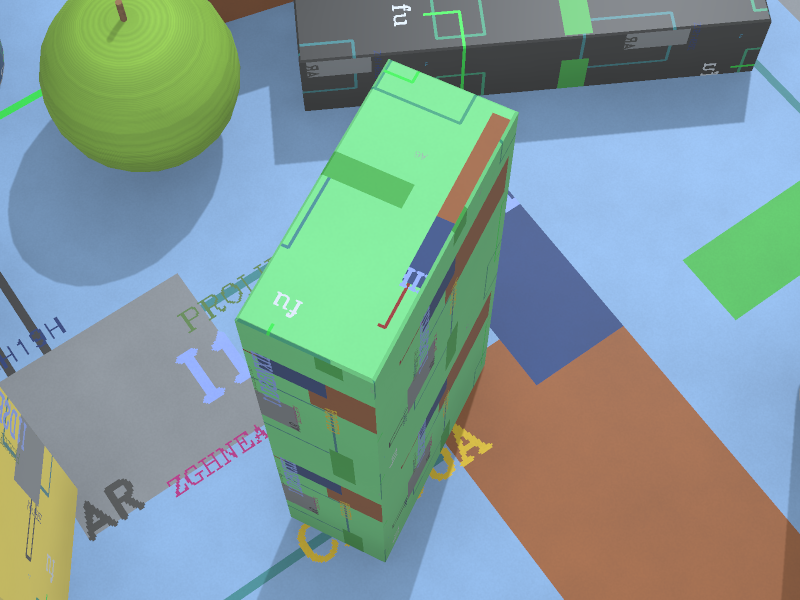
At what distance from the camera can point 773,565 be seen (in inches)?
19.17

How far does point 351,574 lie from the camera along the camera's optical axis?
48.7 centimetres

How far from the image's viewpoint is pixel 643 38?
1.779ft

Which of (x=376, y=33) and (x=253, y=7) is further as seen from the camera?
(x=253, y=7)

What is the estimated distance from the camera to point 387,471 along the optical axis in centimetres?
40.4

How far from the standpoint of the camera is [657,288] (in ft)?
1.745

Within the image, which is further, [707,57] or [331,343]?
[707,57]

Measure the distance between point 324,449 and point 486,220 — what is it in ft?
0.266

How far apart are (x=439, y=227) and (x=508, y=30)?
0.217 meters

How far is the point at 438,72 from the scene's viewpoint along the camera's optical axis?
0.549 m

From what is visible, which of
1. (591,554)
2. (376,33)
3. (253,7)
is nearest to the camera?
(591,554)

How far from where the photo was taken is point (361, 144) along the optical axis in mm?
353

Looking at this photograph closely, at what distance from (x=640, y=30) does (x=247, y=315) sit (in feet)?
0.875

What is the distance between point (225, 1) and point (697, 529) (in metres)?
0.284

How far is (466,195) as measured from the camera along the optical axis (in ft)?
1.138

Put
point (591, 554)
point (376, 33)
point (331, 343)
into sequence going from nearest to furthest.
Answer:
point (331, 343) → point (591, 554) → point (376, 33)

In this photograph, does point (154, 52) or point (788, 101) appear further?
point (788, 101)

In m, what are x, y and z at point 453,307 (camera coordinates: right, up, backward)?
(0.015, -0.002, -0.391)

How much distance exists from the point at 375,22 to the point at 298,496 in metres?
0.193

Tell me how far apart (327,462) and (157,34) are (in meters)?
0.184

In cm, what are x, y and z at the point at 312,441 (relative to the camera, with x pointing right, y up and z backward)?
(-2.5, -4.1, -39.5)

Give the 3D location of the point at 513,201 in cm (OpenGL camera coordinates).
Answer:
(4.5, 3.9, -54.8)

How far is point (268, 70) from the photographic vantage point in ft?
1.885
